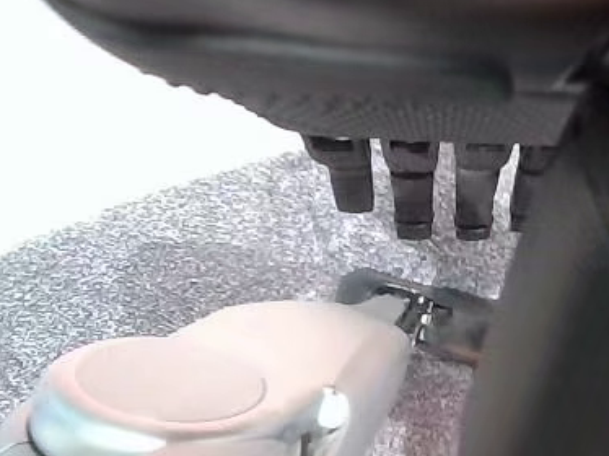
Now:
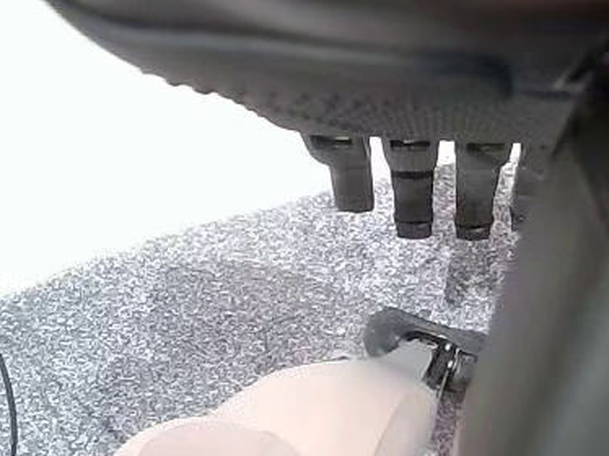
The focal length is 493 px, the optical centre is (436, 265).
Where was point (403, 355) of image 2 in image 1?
[374, 305]
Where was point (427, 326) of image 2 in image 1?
[400, 282]
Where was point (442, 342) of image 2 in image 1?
[414, 296]
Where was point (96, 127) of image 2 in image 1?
[47, 94]
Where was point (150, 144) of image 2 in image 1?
[104, 109]
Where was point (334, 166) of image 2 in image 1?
on the gripper
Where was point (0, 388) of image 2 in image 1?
out of view
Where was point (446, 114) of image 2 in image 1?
on the gripper
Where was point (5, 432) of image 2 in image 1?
out of view
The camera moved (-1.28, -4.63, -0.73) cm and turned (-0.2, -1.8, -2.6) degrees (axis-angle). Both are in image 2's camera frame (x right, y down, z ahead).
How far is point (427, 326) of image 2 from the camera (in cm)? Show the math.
In image 1: (400, 282)
Lens distortion: small
With the camera's turn undone = (400, 282) rotated by (0.2, 1.8, 2.6) degrees = (415, 279)
Parallax in y = 279 - 326 = -47 px
Pixels from centre = 279 - 265 = 14 px
Depth = (focal length * move down - pixels from centre * move ahead) / parallax = (493 * (-4.63) - 14 * (-0.73)) / (-47) = (-2282.59 - (-10.22)) / (-47) = -2272.37 / (-47) = 48.3 cm
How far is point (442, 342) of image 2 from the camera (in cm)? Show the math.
In image 1: (414, 296)
Lens distortion: small
With the camera's turn undone = (414, 296) rotated by (0.2, 1.8, 2.6) degrees = (428, 294)
Parallax in y = 294 - 342 = -48 px
Pixels from centre = 294 - 265 = 29 px
Depth = (focal length * move down - pixels from centre * move ahead) / parallax = (493 * (-4.63) - 29 * (-0.73)) / (-48) = (-2282.59 - (-21.17)) / (-48) = -2261.42 / (-48) = 47.1 cm
